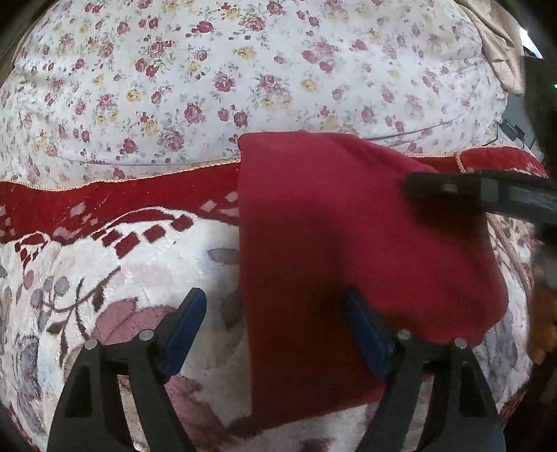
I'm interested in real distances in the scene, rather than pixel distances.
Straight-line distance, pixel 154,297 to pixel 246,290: 87mm.
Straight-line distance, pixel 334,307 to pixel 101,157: 379mm.
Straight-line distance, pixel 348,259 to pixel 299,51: 308mm.
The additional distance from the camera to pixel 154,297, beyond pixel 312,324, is 43mm.
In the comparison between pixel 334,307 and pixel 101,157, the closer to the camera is pixel 334,307.
